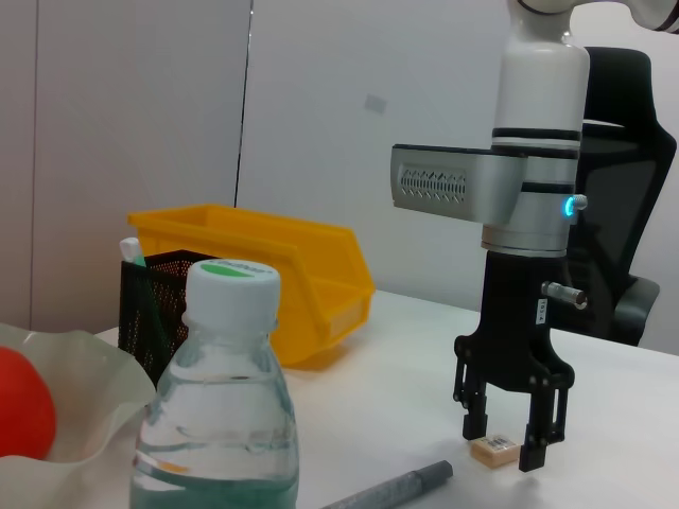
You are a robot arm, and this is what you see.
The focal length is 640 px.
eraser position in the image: <493, 449>
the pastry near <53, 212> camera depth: Not visible
